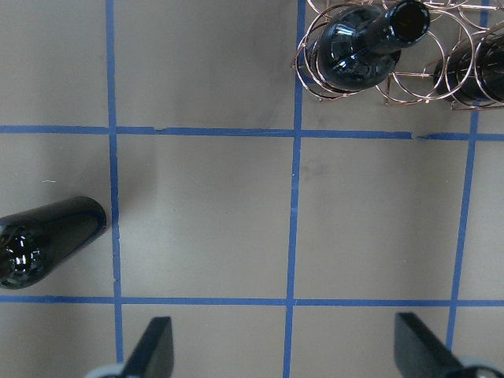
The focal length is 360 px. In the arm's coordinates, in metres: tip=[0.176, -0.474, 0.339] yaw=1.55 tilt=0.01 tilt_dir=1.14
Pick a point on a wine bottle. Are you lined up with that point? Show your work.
Wine bottle: at (39, 236)
Where the gripper would land: (261, 207)
Error right in the picture ≈ -0.216 m
Error up in the picture ≈ -0.003 m
Picture right, in the arm's axes = (cos(yaw), sin(yaw)) = (cos(1.55), sin(1.55)) = (0.021, 1.000)
Picture up, in the arm's axes = (-sin(yaw), cos(yaw)) = (-1.000, 0.021)
Move = error right × picture right + error up × picture up = -0.216 × (0.021, 1.000) + (-0.003) × (-1.000, 0.021) = (-0.002, -0.216) m
Target = tip + move = (0.176, -0.474) + (-0.002, -0.216) = (0.174, -0.690) m
Length of the move = √((-0.002)² + (-0.216)²) = 0.216 m
Lined up (within 0.02 m)? 0.216 ≥ 0.02, so no
